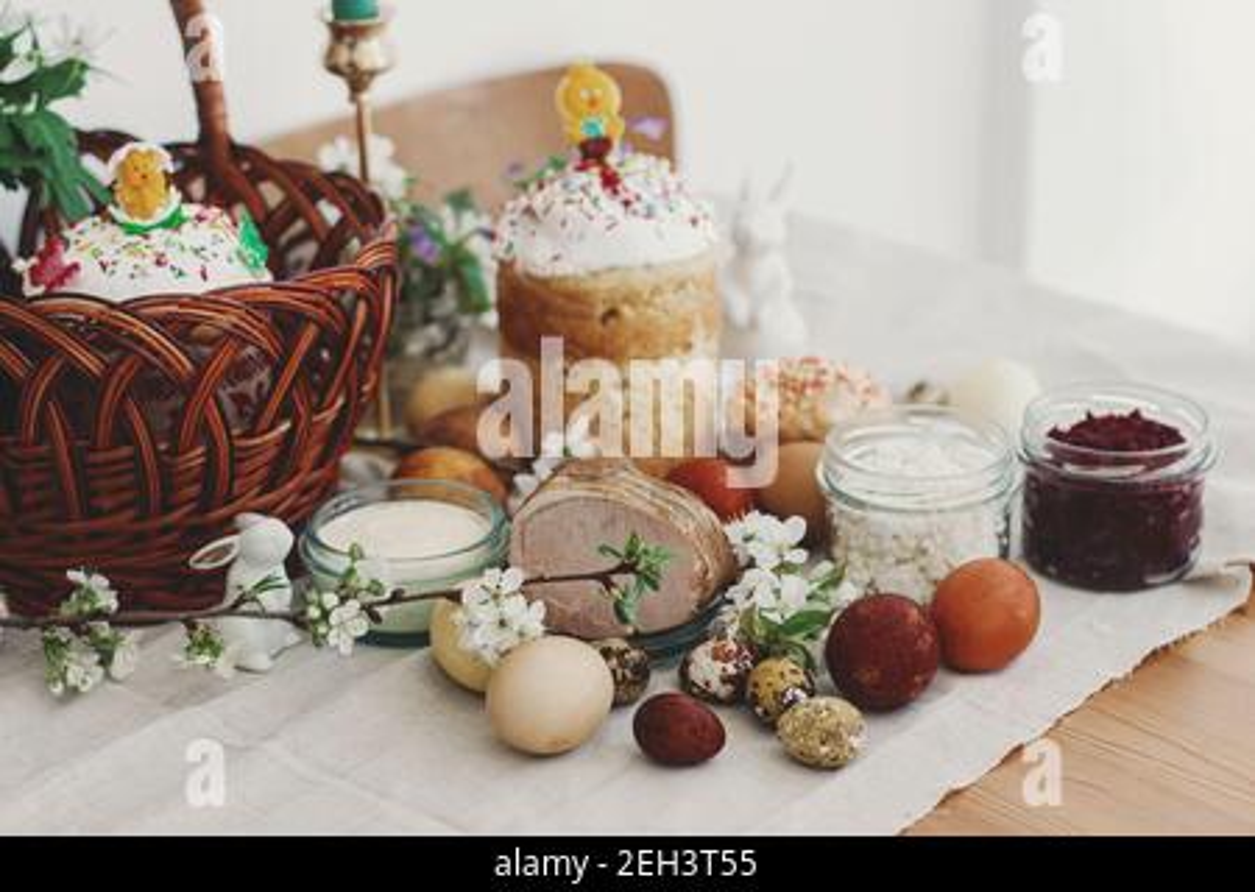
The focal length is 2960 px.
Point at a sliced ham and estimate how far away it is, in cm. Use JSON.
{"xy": [609, 522], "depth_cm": 132.5}
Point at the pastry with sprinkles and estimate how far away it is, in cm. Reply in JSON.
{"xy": [606, 249], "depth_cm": 147.1}
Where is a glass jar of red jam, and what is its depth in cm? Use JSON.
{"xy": [1114, 486], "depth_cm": 137.6}
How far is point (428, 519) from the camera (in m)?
1.409
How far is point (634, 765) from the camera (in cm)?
126.7
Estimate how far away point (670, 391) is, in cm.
148.8
